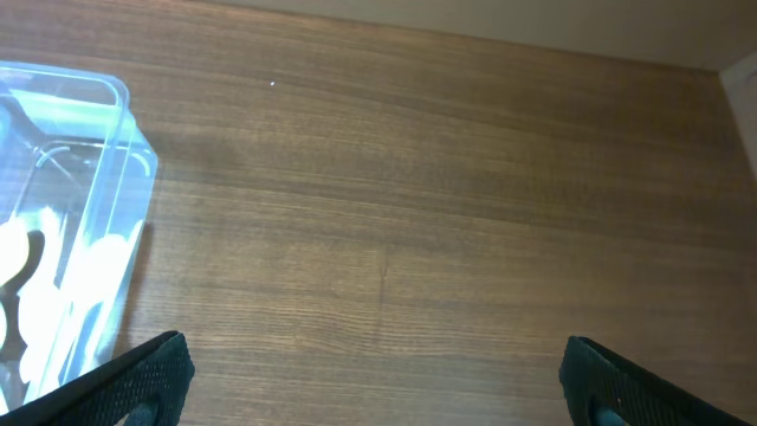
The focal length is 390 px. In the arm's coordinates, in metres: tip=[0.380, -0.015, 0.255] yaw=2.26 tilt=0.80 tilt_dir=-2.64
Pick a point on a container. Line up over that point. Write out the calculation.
Container: pixel (77, 155)
Going straight down, the gripper lands at: (320, 354)
Gap right in the image ≈ -0.241 m
Gap up in the image ≈ 0.176 m
Image right, in the arm's axes = (cos(yaw), sin(yaw)) = (cos(2.26), sin(2.26)) = (-0.636, 0.772)
Image up, in the arm's axes = (-sin(yaw), cos(yaw)) = (-0.772, -0.636)
Move = gap right × image right + gap up × image up = -0.241 × (-0.636, 0.772) + 0.176 × (-0.772, -0.636) = (0.017, -0.298) m
Target = tip + move = (0.380, -0.015) + (0.017, -0.298) = (0.397, -0.313) m
Distance to move = √(0.017² + (-0.298)²) = 0.298 m
Lined up already (within 0.02 m)? 0.298 ≥ 0.02, so no
